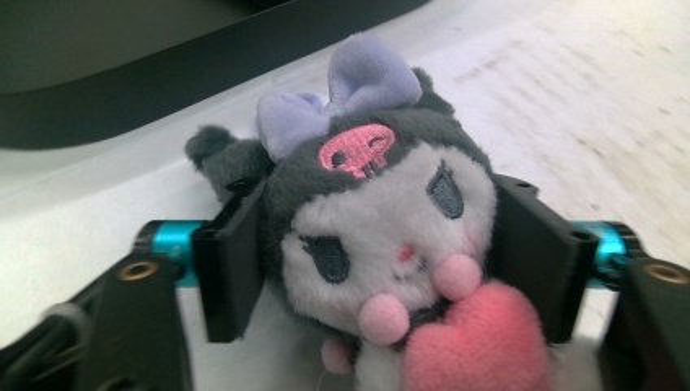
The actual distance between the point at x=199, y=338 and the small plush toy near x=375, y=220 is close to 6.8 cm.
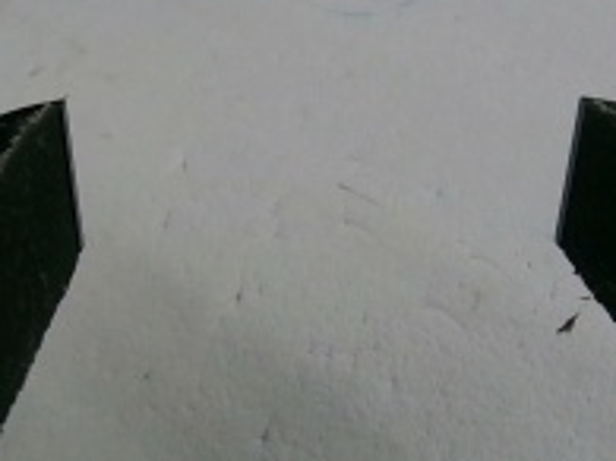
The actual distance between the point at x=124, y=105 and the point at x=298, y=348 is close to 8.7 cm.
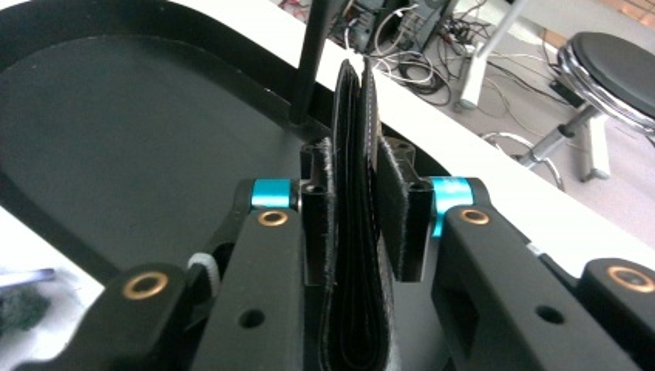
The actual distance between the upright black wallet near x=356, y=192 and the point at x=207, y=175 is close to 11.4 cm.
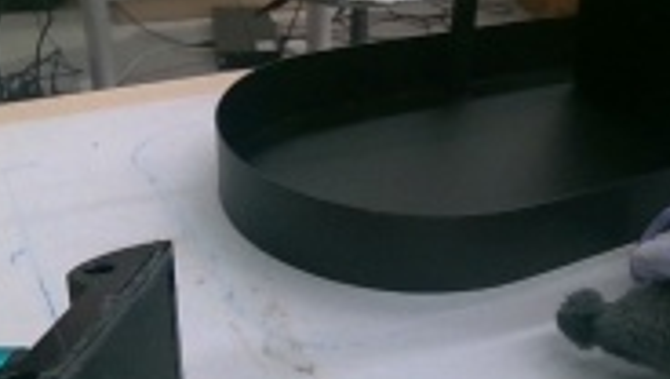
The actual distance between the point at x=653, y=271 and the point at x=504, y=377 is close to 5.3 cm.
